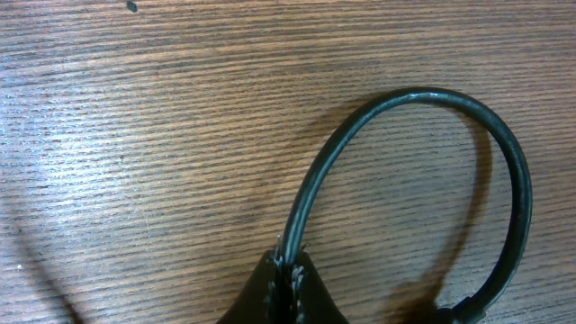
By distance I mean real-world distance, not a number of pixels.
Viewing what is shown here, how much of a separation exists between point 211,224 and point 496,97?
119 mm

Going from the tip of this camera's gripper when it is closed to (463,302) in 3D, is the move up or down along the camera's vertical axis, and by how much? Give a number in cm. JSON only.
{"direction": "down", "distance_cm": 2.0}

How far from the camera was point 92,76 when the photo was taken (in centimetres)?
8.9

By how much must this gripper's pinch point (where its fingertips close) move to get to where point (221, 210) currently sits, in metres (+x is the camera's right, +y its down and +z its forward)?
(-0.021, -0.018, 0.003)

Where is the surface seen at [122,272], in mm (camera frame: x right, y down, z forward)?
(-53, 35, 93)

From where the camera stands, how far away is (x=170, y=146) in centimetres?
9.4

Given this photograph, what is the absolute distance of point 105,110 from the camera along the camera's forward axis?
0.296 feet

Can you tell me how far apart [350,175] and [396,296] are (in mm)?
51

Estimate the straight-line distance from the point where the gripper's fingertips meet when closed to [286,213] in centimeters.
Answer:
1.7

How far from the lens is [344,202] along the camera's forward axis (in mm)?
106

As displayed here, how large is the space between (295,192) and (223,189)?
0.081ft

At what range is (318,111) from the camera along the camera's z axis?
102mm

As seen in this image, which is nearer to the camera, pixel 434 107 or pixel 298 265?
pixel 298 265

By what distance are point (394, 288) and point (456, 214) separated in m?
0.038

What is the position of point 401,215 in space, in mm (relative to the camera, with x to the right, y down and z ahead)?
(43, 20, 110)

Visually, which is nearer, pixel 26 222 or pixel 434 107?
pixel 26 222

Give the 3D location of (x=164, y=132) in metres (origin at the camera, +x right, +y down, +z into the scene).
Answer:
(-0.040, -0.010, 0.094)

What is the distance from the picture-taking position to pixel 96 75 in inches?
3.52

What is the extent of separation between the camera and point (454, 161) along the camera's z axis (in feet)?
0.371

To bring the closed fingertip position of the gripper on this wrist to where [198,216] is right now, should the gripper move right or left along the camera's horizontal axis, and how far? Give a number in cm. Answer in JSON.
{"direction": "left", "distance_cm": 2.9}

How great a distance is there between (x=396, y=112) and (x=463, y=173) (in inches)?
1.46

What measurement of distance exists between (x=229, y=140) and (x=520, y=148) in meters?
0.108

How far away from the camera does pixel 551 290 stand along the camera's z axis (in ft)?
0.408

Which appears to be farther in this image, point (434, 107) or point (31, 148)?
point (434, 107)

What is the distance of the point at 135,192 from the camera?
0.093m
